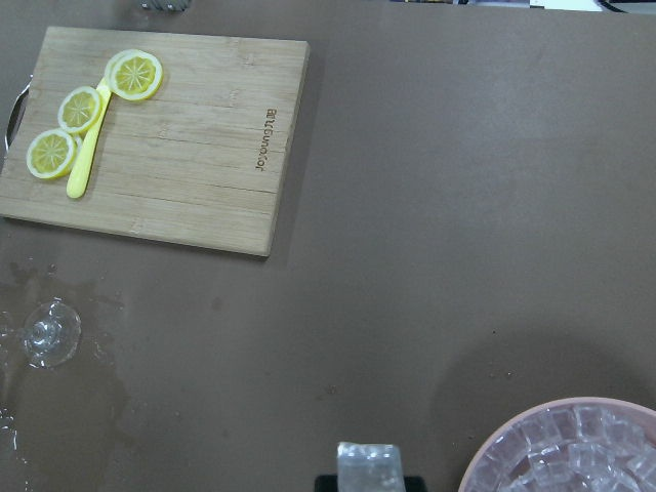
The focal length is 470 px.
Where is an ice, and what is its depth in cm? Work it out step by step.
Position in the image: (549, 468)
Edges: (533, 473), (566, 461)
Size in pixels = √((566 - 533)² + (473 - 461)²) = 35 px
Physical size ≈ 2.6 cm
Distance = focal length · physical size / size in pixels = 470 · 2.6 / 35 = 34.9 cm
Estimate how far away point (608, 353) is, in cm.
41.9
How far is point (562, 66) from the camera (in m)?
0.483
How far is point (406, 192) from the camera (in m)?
0.480
